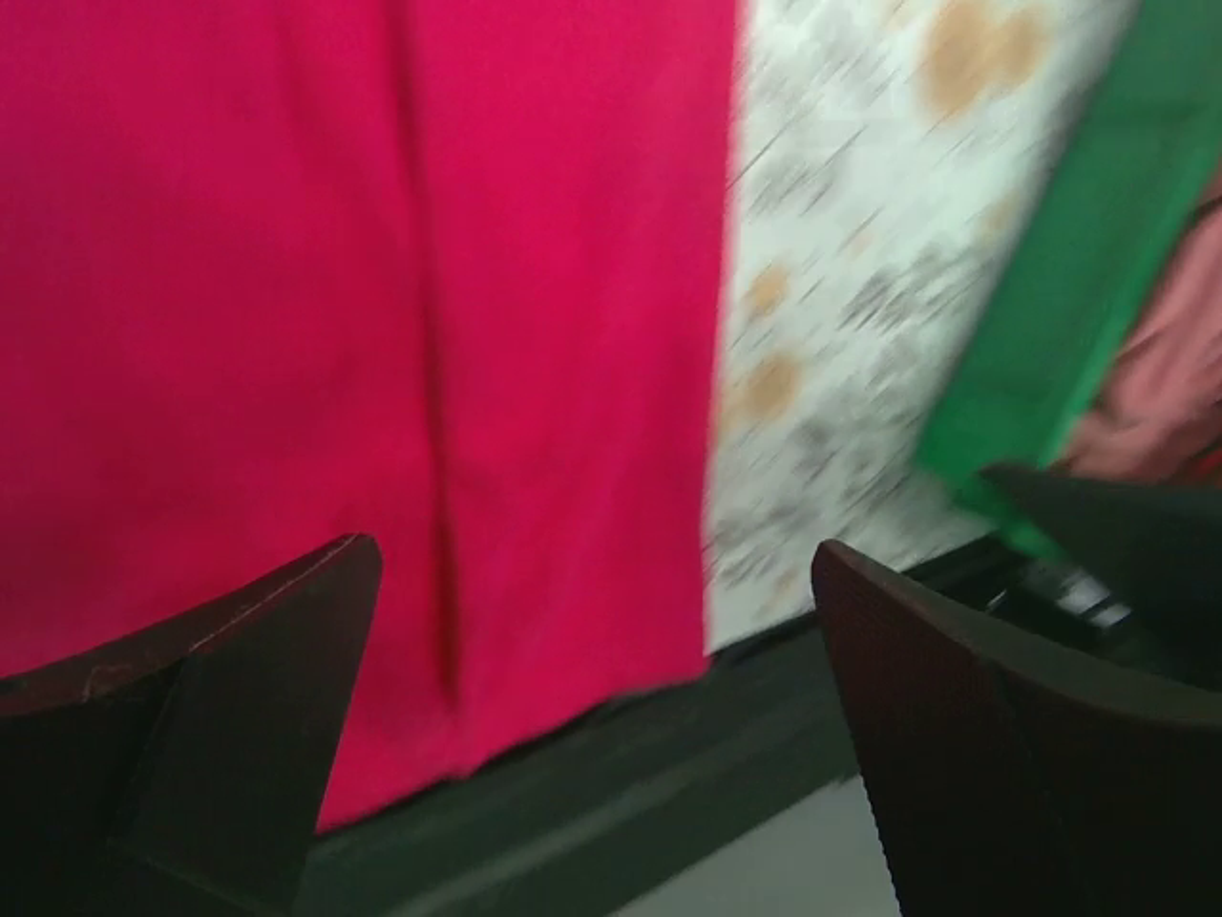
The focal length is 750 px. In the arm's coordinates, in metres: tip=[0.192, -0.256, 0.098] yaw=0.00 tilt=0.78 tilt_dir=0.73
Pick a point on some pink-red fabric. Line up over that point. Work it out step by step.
Pink-red fabric: at (358, 266)
Going straight down, the gripper lands at: (429, 446)
Offset right in the image ≈ -0.015 m
Offset up in the image ≈ 0.049 m
Image right, in the arm's axes = (cos(yaw), sin(yaw)) = (cos(0.00), sin(0.00)) = (1.000, 0.000)
Image up, in the arm's axes = (-sin(yaw), cos(yaw)) = (0.000, 1.000)
Move = offset right × image right + offset up × image up = -0.015 × (1.000, 0.000) + 0.049 × (0.000, 1.000) = (-0.015, 0.049) m
Target = tip + move = (0.192, -0.256) + (-0.015, 0.049) = (0.177, -0.207) m
Length of the move = √((-0.015)² + 0.049²) = 0.051 m
Already lined up (within 0.02 m)? 0.051 ≥ 0.02, so no
